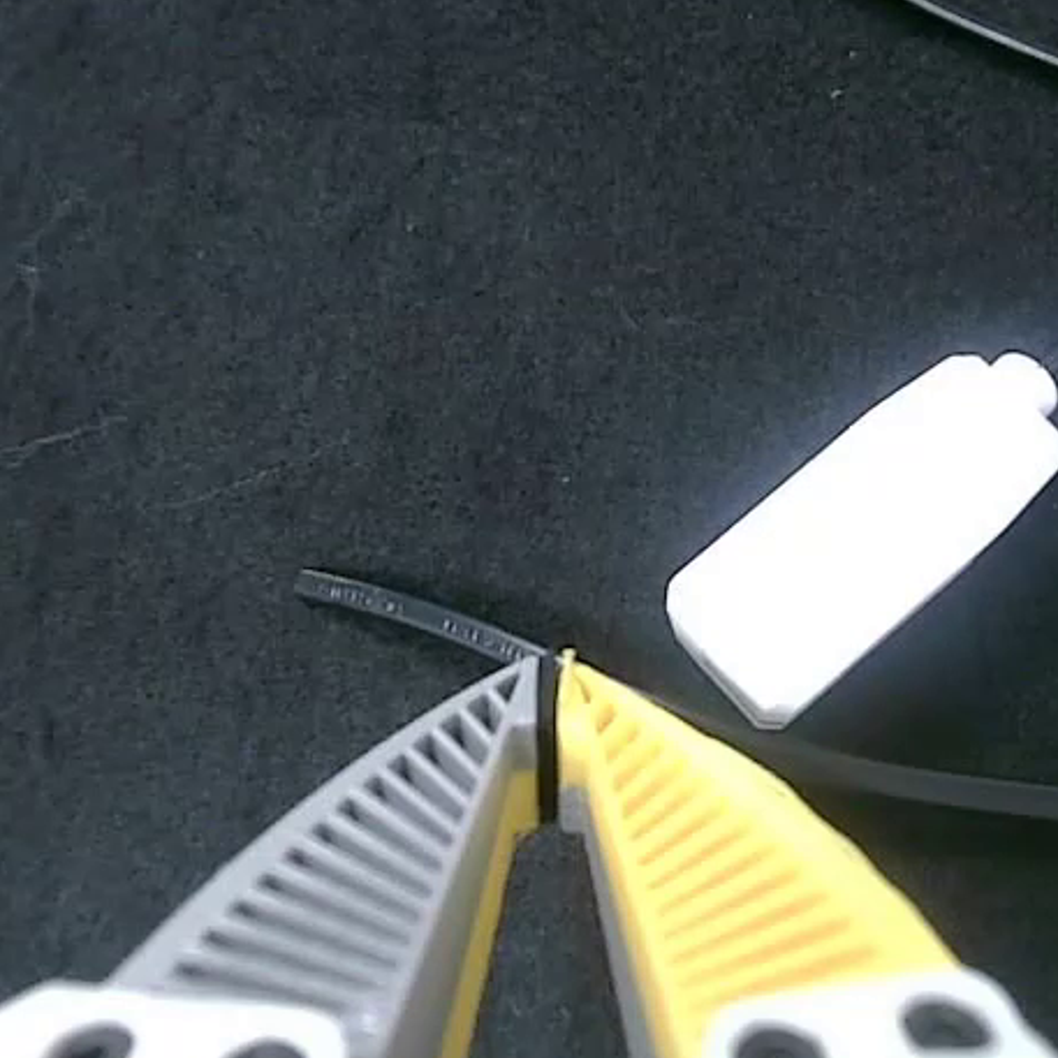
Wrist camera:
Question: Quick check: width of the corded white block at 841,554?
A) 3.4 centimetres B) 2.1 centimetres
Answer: B) 2.1 centimetres

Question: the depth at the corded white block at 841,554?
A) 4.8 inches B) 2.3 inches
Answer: A) 4.8 inches

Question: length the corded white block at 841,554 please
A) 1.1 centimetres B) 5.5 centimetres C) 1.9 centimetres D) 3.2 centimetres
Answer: B) 5.5 centimetres

